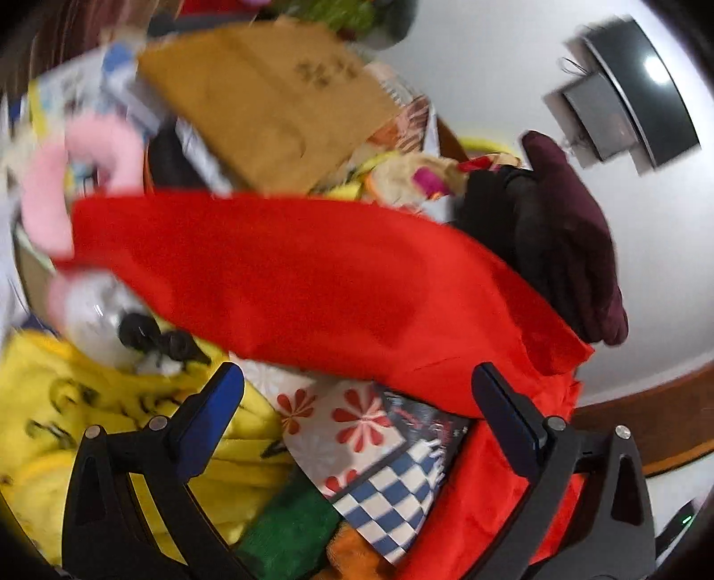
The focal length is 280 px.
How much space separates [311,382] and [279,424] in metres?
0.035

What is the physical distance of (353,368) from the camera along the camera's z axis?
0.521 ft

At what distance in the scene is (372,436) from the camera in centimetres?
14.9

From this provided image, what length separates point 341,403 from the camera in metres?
0.155

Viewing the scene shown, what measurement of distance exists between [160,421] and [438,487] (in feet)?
0.594

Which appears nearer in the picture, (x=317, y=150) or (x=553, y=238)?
(x=553, y=238)

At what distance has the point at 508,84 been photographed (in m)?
0.902

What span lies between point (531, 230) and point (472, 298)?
11.7cm

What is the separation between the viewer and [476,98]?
1.040 metres

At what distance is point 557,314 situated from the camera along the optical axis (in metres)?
0.275

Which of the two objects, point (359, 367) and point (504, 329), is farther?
point (504, 329)

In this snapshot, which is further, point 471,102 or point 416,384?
point 471,102

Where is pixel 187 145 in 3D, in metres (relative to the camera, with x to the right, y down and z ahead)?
(-0.201, -0.171, 0.249)

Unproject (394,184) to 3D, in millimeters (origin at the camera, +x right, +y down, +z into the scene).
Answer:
(55, -154, 381)

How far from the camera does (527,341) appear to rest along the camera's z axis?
1.013ft

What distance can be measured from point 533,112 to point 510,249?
123.2 cm

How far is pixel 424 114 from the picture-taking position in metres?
0.726
